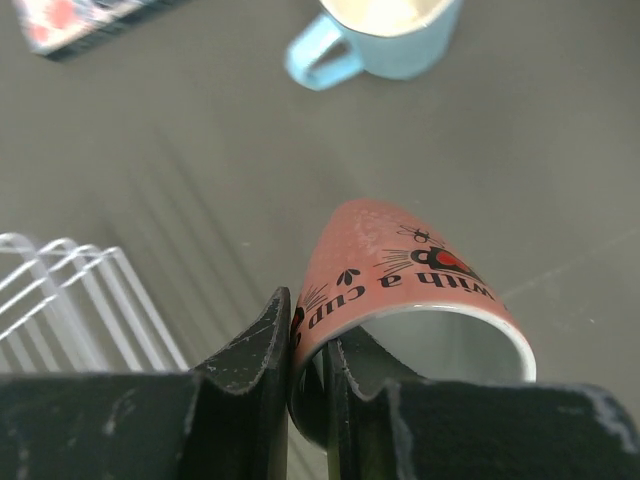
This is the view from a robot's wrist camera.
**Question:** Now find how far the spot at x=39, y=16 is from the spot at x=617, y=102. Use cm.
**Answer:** ~47.5 centimeters.

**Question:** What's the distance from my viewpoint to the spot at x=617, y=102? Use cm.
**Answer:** ~27.2 centimeters.

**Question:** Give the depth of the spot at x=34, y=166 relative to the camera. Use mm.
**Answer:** ~388 millimeters.

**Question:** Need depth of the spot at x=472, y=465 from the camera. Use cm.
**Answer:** ~2.9 centimeters.

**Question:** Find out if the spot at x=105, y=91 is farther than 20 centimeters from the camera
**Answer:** Yes.

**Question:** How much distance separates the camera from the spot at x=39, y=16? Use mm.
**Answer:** ~345 millimeters.

